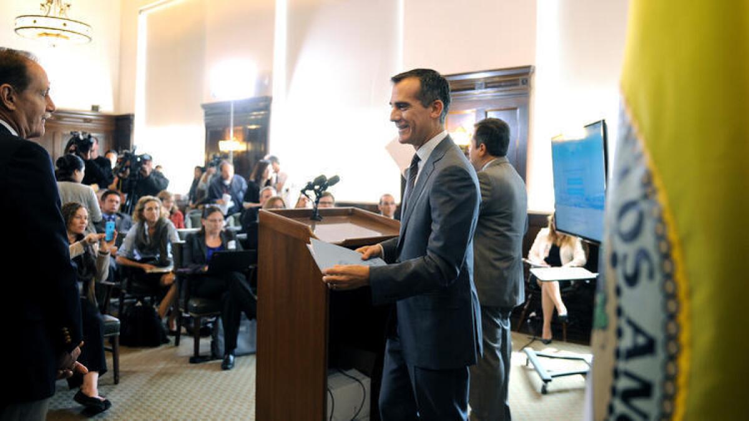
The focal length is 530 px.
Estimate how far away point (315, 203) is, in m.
2.42
